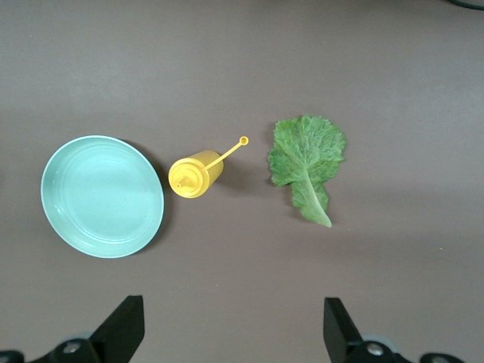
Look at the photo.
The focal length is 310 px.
- Does a push to the right in the image carry the green lettuce leaf away from or toward the yellow squeeze bottle near (x=192, y=174)?
- Away from
- An arm moving in from the image's left side grabs the first object it reaches horizontally. Which is it, the green lettuce leaf or the yellow squeeze bottle near (x=192, y=174)?
- The yellow squeeze bottle
